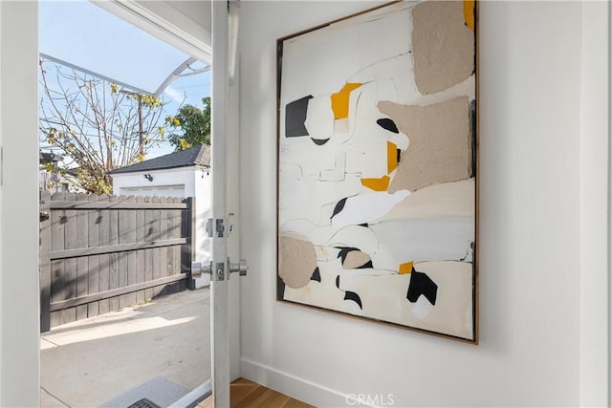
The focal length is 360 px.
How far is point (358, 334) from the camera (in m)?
5.839
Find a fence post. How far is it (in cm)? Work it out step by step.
Pixel: (45, 261)
Edge pixels: (45, 191), (45, 331)
Size in the image = 331 - 191 = 140 px
Actual size ≈ 168.0 cm
Distance = focal length × actual size / size in the image = 360 × 168.0 / 140 = 432.0 cm
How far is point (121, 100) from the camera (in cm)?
514.1
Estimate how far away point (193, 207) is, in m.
6.387
